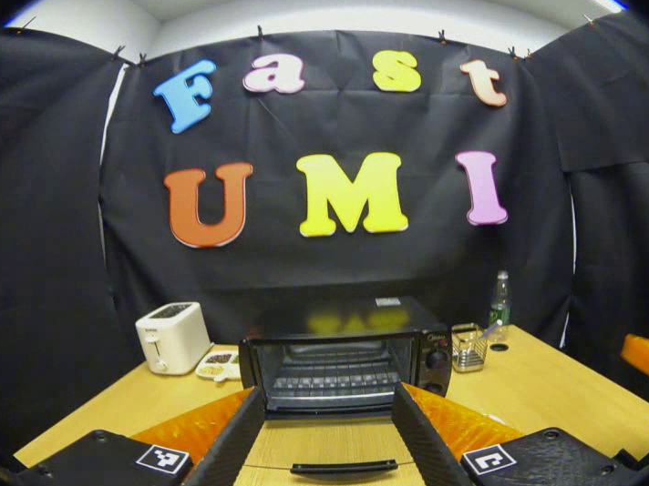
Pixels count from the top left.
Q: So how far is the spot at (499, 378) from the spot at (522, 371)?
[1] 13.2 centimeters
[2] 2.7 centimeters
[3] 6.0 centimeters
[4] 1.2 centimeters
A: 3
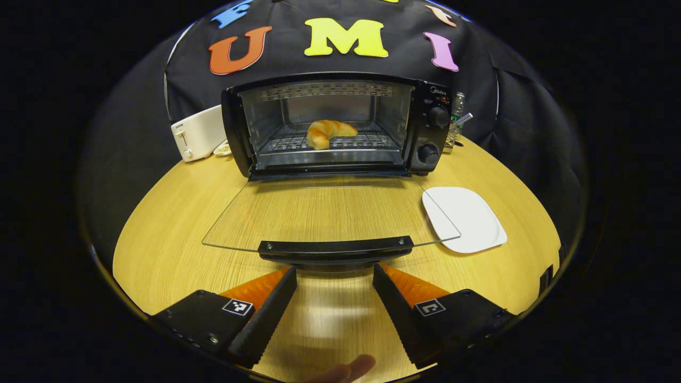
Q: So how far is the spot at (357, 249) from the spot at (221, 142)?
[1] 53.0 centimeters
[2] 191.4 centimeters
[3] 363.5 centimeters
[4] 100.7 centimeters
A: 1
